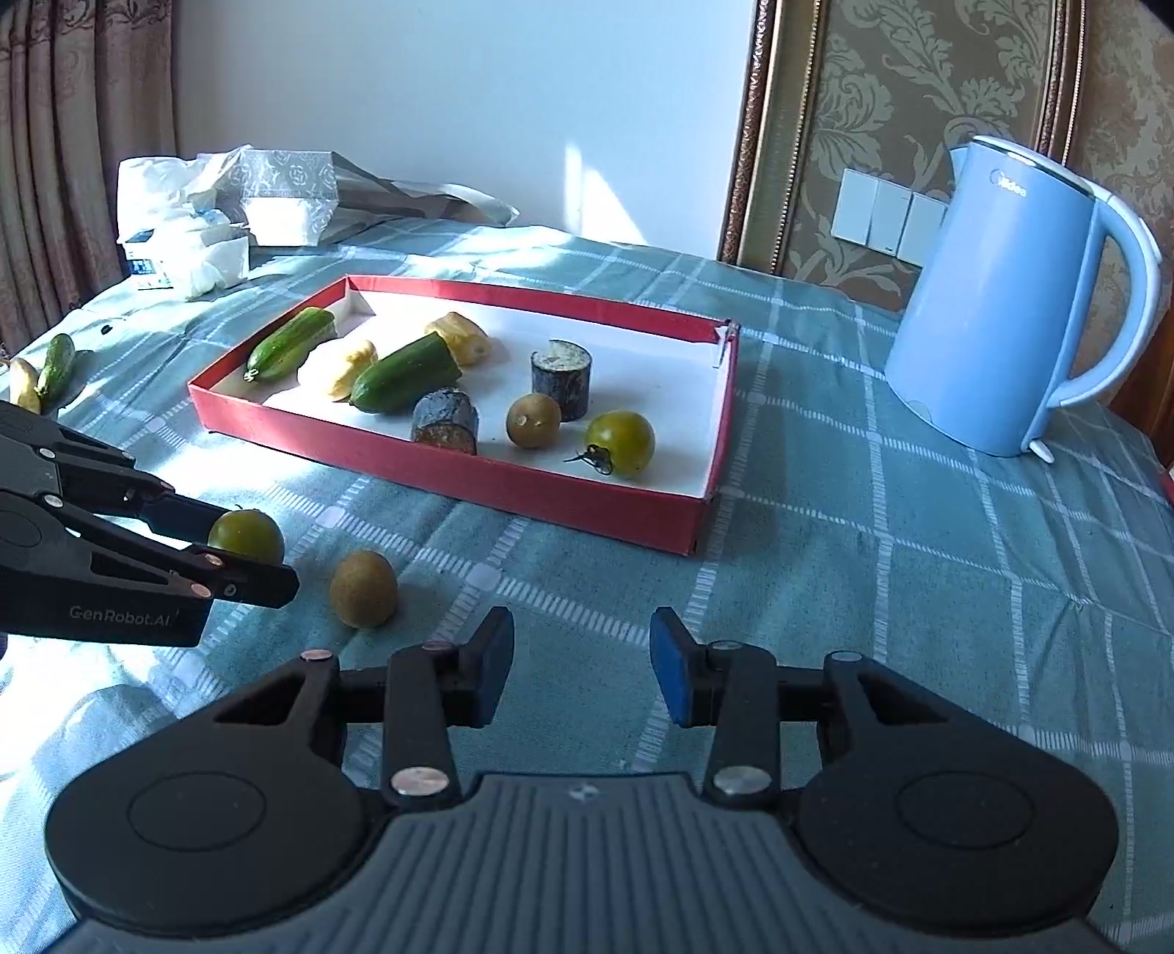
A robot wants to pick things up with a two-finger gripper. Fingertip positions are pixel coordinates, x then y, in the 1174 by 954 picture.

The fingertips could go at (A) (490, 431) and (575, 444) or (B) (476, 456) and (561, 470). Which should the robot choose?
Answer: A

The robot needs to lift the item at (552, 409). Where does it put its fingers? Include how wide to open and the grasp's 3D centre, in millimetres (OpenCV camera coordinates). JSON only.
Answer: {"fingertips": [[490, 432], [575, 442]], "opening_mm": 47, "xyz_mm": [-27, -28, 297]}

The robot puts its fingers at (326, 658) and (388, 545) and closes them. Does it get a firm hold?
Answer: Yes

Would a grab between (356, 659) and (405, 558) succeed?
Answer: Yes

